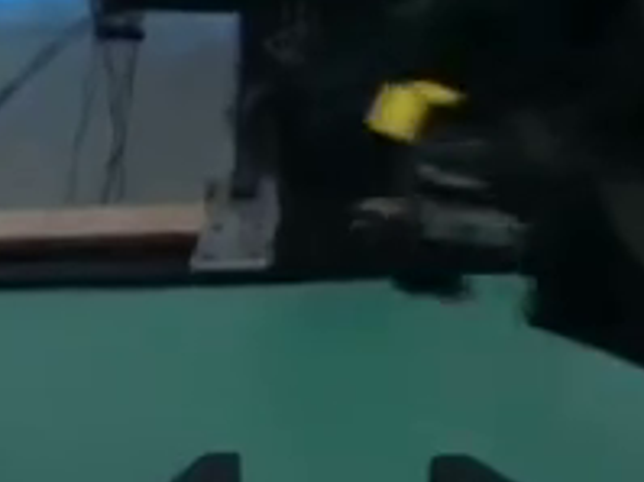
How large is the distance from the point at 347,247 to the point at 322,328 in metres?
0.08

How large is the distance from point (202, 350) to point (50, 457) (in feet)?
0.42

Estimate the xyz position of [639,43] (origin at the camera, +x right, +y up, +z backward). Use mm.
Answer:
(107, 66, -371)

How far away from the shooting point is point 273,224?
2.489 ft

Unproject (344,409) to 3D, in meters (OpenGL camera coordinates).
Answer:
(0.011, -0.090, -0.555)

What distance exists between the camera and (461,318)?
0.65 m

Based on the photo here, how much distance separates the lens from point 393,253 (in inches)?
27.54

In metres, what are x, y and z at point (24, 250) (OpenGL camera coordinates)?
(-0.217, -0.007, -0.749)

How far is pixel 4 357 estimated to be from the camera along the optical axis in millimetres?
620

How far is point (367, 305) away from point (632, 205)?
0.33m

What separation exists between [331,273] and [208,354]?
119mm

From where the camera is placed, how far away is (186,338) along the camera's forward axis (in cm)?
63.5

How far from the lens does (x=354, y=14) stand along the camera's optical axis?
63.1 cm

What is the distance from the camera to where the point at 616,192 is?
356mm

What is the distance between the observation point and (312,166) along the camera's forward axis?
0.70 meters

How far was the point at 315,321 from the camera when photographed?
64.8 cm
